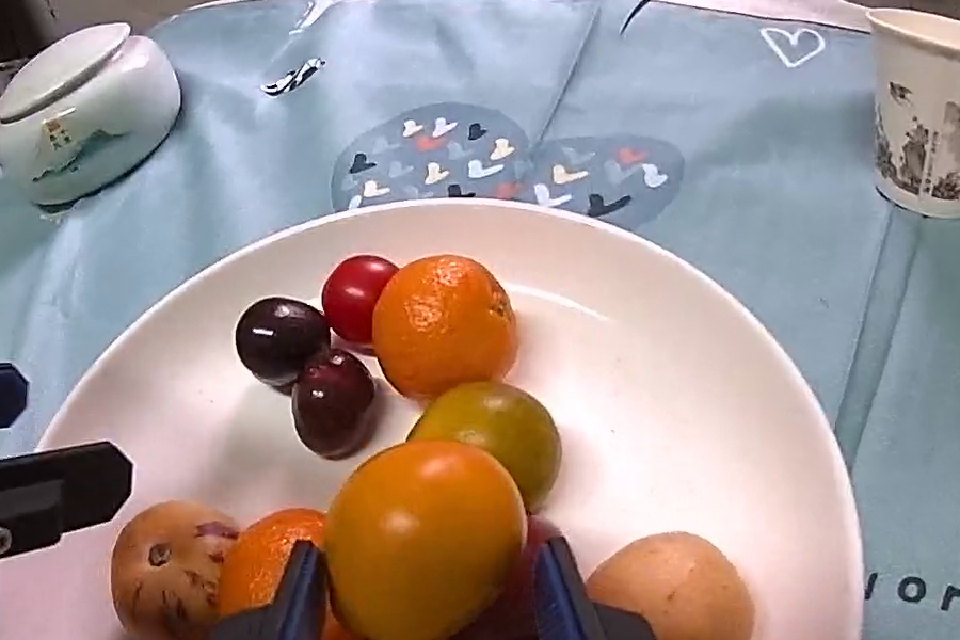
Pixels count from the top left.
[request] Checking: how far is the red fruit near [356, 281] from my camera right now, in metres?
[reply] About 0.217 m
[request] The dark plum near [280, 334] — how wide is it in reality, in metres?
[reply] About 0.029 m
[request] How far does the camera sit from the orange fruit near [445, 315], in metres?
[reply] About 0.186 m
